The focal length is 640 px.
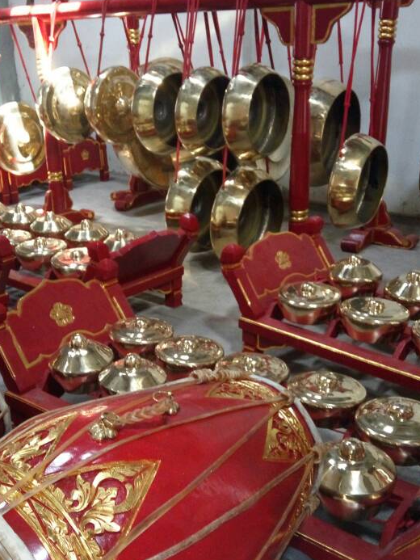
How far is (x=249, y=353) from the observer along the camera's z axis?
1.46 m

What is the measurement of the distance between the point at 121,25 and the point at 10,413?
373 cm

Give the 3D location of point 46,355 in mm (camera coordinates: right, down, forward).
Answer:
(-391, 180, 1516)

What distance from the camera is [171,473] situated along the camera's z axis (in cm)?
79

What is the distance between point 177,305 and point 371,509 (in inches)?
54.5

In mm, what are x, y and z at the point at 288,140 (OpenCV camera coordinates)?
(386, -683, 3192)

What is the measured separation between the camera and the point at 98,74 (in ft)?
8.67

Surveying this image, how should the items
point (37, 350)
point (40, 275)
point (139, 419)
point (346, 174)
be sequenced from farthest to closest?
1. point (40, 275)
2. point (346, 174)
3. point (37, 350)
4. point (139, 419)

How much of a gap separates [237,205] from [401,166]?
1599 mm

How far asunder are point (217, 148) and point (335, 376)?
1.65 m

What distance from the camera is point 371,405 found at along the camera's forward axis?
1.25 m

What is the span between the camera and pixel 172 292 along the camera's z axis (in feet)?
7.70

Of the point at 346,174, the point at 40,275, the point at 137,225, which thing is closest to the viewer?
the point at 346,174

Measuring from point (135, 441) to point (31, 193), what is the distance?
3731 mm

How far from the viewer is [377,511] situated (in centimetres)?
111

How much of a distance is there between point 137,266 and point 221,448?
138cm

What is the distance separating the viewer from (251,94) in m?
2.23

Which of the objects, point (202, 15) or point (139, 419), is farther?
point (202, 15)

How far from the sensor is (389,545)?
3.20ft

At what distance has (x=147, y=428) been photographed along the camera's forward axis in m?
0.82

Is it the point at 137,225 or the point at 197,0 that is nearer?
the point at 197,0

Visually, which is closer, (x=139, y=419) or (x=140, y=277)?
(x=139, y=419)

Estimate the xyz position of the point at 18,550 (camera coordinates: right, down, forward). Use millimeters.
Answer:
(-200, 284, 654)
